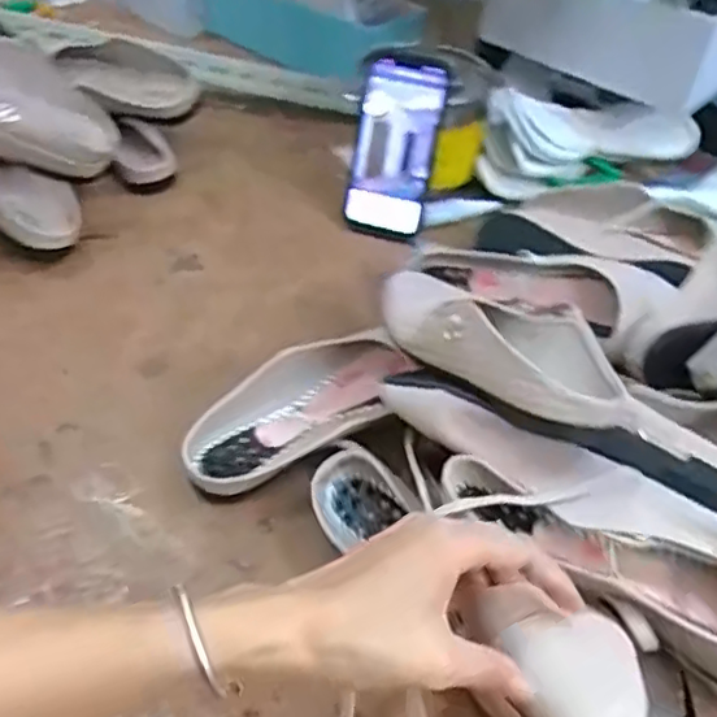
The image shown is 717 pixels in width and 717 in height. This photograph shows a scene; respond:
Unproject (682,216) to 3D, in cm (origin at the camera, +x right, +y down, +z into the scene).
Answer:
(32.4, -14.2, 76.5)

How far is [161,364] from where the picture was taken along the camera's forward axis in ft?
2.013

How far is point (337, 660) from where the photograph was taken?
311mm

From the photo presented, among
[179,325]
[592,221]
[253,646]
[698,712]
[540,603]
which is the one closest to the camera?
[253,646]

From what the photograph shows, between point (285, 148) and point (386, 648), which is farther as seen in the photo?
point (285, 148)

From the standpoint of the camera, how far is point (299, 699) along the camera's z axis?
1.425 feet

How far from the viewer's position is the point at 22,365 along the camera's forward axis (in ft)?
2.057

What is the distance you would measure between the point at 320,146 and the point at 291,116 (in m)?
0.052

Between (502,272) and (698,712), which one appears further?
(502,272)

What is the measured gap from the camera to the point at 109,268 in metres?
0.685

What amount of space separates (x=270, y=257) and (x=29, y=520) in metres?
0.333

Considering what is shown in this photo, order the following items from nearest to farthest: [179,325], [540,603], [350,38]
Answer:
1. [540,603]
2. [179,325]
3. [350,38]

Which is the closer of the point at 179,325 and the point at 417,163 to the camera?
the point at 179,325

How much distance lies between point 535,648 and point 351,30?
84.5 centimetres

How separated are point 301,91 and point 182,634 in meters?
0.748

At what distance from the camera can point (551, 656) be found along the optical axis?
35.2 centimetres

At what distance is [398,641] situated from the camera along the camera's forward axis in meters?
0.313

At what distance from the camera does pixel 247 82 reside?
904 millimetres

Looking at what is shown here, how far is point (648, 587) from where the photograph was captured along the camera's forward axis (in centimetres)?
44.9

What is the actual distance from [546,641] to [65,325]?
479 mm

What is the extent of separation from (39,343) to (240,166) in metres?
0.330

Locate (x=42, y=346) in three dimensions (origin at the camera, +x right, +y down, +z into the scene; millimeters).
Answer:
(-265, -10, 641)

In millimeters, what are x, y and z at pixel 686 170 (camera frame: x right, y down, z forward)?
(365, -209, 851)
